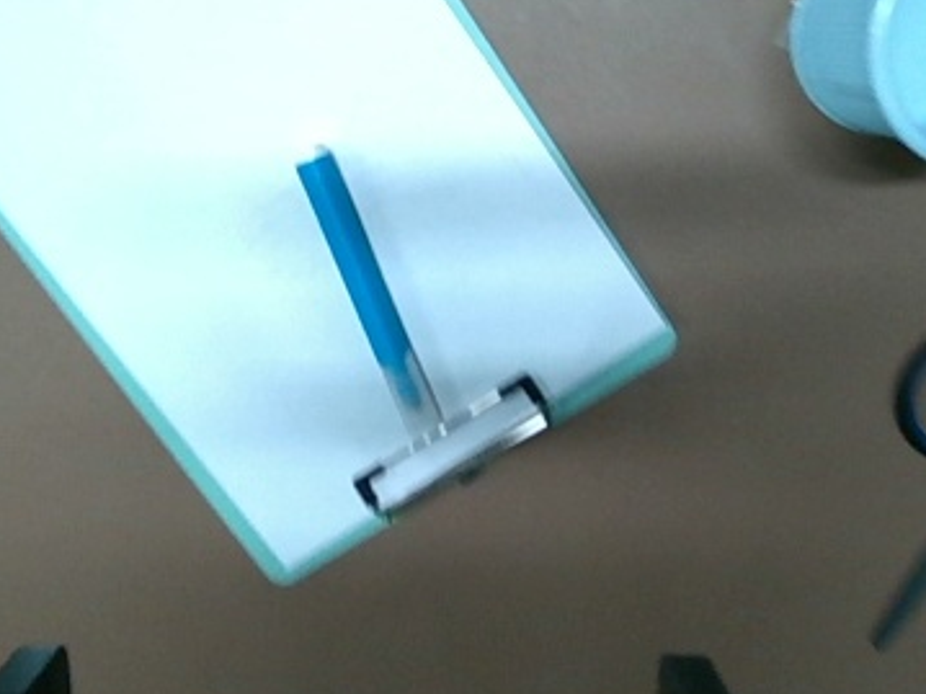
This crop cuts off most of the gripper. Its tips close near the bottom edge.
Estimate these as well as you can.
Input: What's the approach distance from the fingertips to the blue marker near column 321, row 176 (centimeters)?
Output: Approx. 26.1 cm.
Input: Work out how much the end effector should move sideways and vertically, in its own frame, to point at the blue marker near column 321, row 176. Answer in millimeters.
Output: Left by 36 mm, then up by 88 mm.
